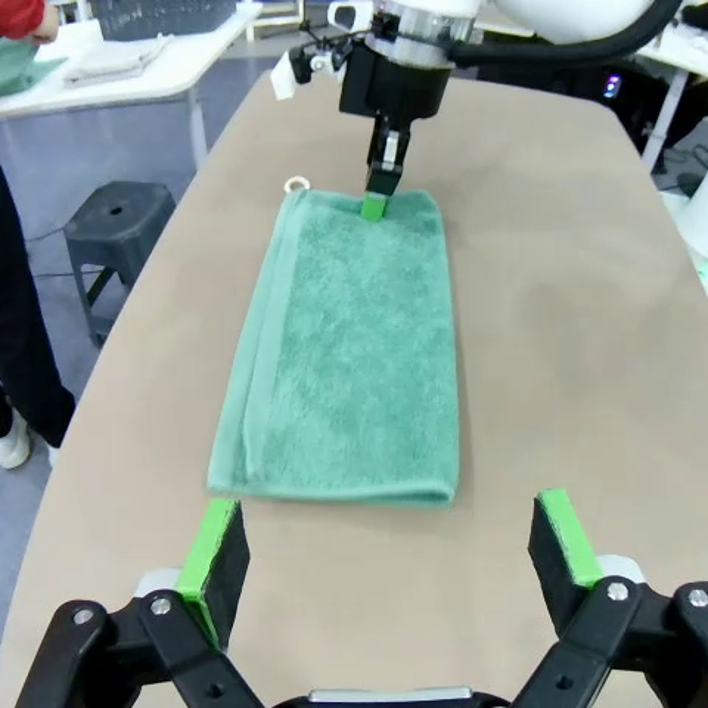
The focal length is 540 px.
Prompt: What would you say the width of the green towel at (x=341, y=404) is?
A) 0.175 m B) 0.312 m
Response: A) 0.175 m

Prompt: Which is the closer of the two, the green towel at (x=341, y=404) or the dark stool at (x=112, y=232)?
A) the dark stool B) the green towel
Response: B) the green towel

